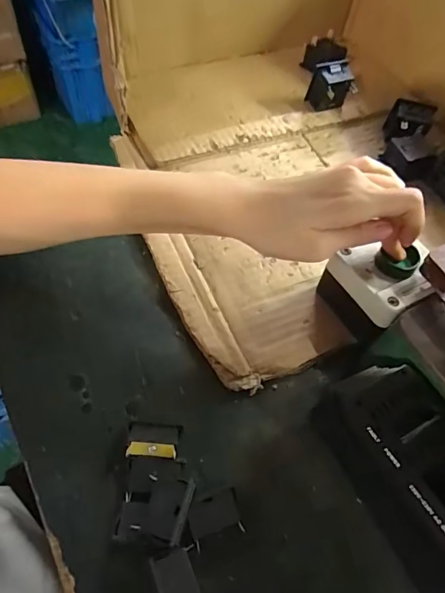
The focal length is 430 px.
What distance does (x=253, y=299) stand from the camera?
351 millimetres

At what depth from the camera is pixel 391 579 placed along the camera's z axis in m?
0.259

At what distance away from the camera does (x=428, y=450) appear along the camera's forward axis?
0.245 metres

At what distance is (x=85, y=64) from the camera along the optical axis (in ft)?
4.184

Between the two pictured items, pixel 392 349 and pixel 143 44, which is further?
pixel 143 44

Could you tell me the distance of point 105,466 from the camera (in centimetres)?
27.0

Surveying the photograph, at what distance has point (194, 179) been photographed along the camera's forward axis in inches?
11.45

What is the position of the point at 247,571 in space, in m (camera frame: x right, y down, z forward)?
(0.015, 0.165, 0.251)

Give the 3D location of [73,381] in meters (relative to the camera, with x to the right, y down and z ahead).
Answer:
(-0.105, 0.061, 0.300)

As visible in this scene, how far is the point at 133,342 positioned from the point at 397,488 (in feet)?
0.640

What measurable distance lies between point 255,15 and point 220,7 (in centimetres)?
5.2

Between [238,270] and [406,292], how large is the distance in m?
0.131

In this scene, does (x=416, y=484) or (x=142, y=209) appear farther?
(x=142, y=209)

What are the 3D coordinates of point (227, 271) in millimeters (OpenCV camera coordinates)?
(4, -19, 361)

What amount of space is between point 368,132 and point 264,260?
223 mm

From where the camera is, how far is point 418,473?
0.236 metres

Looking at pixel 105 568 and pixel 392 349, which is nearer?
pixel 105 568

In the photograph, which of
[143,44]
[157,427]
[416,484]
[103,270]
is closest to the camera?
[416,484]

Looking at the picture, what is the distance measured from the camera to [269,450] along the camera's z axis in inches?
11.46

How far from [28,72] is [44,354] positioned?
134.0 centimetres

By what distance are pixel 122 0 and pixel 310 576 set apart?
0.515 meters

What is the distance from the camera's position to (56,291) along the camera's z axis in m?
0.331

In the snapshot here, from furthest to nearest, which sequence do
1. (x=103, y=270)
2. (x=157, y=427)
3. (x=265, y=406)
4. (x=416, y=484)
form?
(x=103, y=270) → (x=265, y=406) → (x=157, y=427) → (x=416, y=484)
